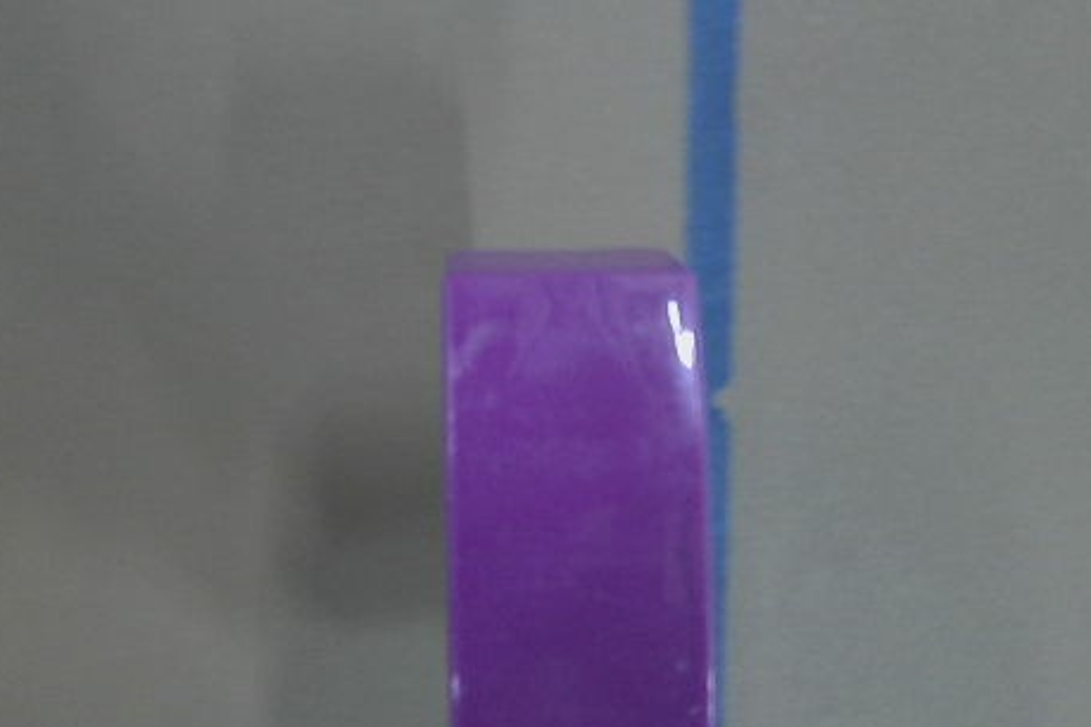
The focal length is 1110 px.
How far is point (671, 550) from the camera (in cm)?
13.6
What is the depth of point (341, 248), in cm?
20.0
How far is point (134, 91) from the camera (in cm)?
19.3
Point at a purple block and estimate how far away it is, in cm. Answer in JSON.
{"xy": [574, 364], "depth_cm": 13.6}
